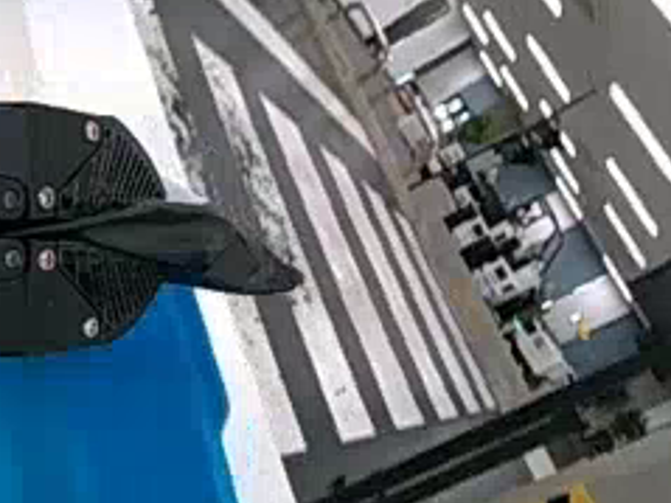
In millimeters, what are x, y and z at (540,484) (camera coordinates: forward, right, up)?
(2331, 783, -889)

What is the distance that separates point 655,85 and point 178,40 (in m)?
4.19

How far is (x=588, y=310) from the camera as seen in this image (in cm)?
1026.3

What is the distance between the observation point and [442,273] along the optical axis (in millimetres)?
7034

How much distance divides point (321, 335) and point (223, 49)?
76.10 inches

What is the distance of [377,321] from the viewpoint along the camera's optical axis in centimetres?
380.6

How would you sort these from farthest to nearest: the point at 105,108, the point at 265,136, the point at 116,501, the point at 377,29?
1. the point at 377,29
2. the point at 265,136
3. the point at 105,108
4. the point at 116,501

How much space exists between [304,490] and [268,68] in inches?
128.74

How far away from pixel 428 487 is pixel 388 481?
79.9 centimetres

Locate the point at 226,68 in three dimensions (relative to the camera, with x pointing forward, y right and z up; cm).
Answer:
(357.0, -64.3, 107.7)

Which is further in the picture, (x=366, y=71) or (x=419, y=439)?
(x=366, y=71)

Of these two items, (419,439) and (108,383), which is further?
(419,439)

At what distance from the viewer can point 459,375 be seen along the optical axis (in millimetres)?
5215

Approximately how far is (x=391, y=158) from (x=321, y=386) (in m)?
5.16

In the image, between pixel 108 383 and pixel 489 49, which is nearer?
pixel 108 383

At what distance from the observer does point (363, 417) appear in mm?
2841

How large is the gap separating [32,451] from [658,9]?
5138mm

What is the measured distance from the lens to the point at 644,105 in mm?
5736

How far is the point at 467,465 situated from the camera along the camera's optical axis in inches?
85.18

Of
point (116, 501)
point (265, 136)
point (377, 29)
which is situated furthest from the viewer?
point (377, 29)

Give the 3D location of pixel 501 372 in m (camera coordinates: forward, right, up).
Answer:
(6.928, 1.885, -1.369)

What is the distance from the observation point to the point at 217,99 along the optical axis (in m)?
3.15

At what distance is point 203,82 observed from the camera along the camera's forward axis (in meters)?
3.07
